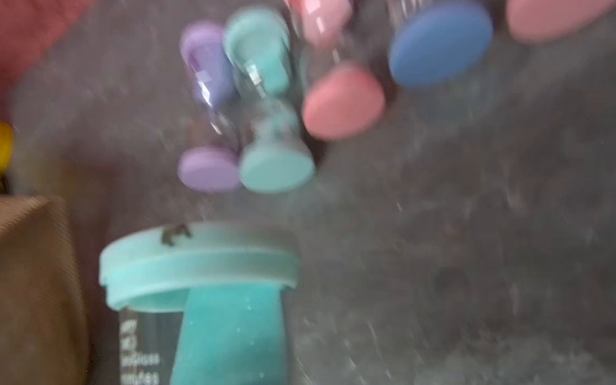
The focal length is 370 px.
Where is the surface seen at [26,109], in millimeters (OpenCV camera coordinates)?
(-406, -114, 490)

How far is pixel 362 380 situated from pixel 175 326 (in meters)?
0.139

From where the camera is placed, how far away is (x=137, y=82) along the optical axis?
35.9 centimetres

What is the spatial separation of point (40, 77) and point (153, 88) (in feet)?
0.922

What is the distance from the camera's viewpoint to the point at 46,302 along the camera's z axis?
0.236 meters

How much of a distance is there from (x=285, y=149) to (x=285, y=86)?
71 mm

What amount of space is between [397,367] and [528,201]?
0.299 ft

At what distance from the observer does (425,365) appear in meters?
0.179

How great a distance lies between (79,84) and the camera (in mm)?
422

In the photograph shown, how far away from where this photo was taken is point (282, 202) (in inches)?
9.51

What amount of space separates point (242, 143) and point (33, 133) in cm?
38.9

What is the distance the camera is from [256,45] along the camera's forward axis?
0.816 ft

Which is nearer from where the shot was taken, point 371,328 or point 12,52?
point 371,328

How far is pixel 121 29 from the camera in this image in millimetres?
403

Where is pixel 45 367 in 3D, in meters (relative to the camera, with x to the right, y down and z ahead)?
(-0.187, 0.116, 0.227)

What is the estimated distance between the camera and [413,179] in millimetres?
208

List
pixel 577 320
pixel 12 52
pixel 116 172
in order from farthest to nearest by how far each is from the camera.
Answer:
pixel 12 52 → pixel 116 172 → pixel 577 320

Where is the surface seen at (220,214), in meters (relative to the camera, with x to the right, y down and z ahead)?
(-0.065, 0.015, 0.264)

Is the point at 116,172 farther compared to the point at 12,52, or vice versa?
the point at 12,52

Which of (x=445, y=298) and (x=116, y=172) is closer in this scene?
(x=445, y=298)

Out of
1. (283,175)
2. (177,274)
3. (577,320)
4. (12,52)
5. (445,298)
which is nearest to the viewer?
(177,274)

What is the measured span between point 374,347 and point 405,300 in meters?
0.027

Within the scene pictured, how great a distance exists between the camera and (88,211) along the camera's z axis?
1.140 ft
